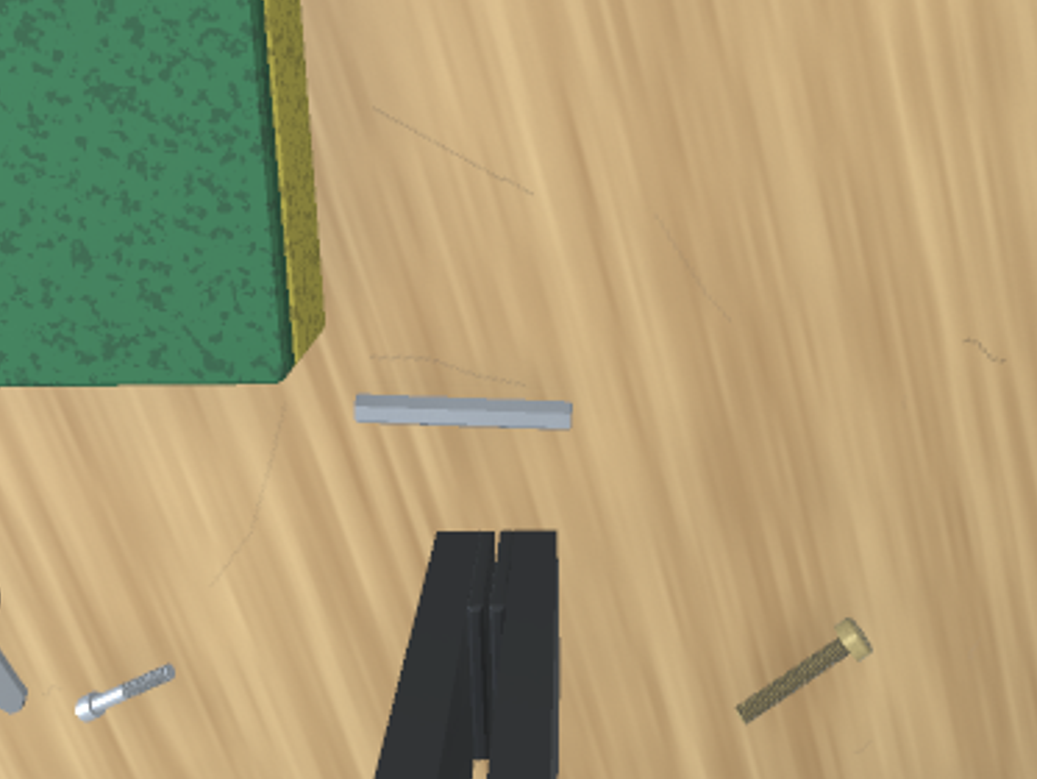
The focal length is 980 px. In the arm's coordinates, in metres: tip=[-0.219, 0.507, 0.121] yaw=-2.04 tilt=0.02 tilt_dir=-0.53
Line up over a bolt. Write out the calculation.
Bolt: at (807, 669)
Where the gripper would land: (531, 340)
Error right in the image: about 0.065 m
Error up in the image: about -0.082 m
Image right, in the arm's axes = (cos(yaw), sin(yaw)) = (cos(-2.04), sin(-2.04)) = (-0.452, -0.892)
Image up, in the arm's axes = (-sin(yaw), cos(yaw)) = (0.892, -0.452)
Move = error right * image right + error up * image up = 0.065 * (-0.452, -0.892) + (-0.082) * (0.892, -0.452) = (-0.103, -0.021) m
New position = tip + move = (-0.219, 0.507) + (-0.103, -0.021) = (-0.322, 0.486) m
Length of the move = sqrt((-0.103)^2 + (-0.021)^2) = 0.105 m
Already lined up (within 0.02 m)? 0.105 >= 0.02, so no
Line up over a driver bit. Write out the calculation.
Driver bit: at (462, 413)
Where the gripper would land: (531, 340)
Error right in the image: about -0.016 m
Error up in the image: about -0.015 m
Image right, in the arm's axes = (cos(yaw), sin(yaw)) = (cos(-2.04), sin(-2.04)) = (-0.452, -0.892)
Image up, in the arm's axes = (-sin(yaw), cos(yaw)) = (0.892, -0.452)
Move = error right * image right + error up * image up = -0.016 * (-0.452, -0.892) + (-0.015) * (0.892, -0.452) = (-0.006, 0.021) m
New position = tip + move = (-0.219, 0.507) + (-0.006, 0.021) = (-0.225, 0.528) m
Length of the move = sqrt((-0.006)^2 + 0.021^2) = 0.022 m
Already lined up (within 0.02 m)? 0.022 >= 0.02, so no
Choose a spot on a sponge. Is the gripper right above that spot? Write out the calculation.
Sponge: at (93, 84)
Where the gripper would land: (531, 340)
Error right in the image: about -0.076 m
Error up in the image: about 0.059 m
Image right, in the arm's axes = (cos(yaw), sin(yaw)) = (cos(-2.04), sin(-2.04)) = (-0.452, -0.892)
Image up, in the arm's axes = (-sin(yaw), cos(yaw)) = (0.892, -0.452)
Move = error right * image right + error up * image up = -0.076 * (-0.452, -0.892) + 0.059 * (0.892, -0.452) = (0.087, 0.041) m
New position = tip + move = (-0.219, 0.507) + (0.087, 0.041) = (-0.132, 0.548) m
Length of the move = sqrt(0.087^2 + 0.041^2) = 0.096 m
Lined up (within 0.02 m)? 0.096 >= 0.02, so no
